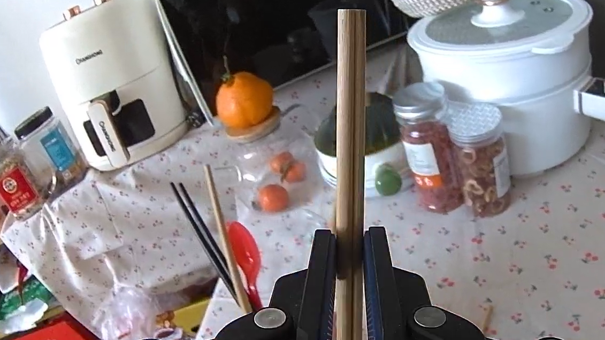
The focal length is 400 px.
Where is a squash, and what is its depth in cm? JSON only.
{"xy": [243, 97], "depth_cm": 50.3}
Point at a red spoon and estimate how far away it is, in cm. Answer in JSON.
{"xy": [243, 244], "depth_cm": 28.7}
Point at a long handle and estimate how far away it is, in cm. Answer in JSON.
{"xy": [350, 20], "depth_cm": 11.3}
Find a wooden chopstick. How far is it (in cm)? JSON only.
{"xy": [243, 302], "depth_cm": 26.9}
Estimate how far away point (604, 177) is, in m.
0.409
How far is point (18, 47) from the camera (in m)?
0.687
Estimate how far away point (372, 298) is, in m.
0.086
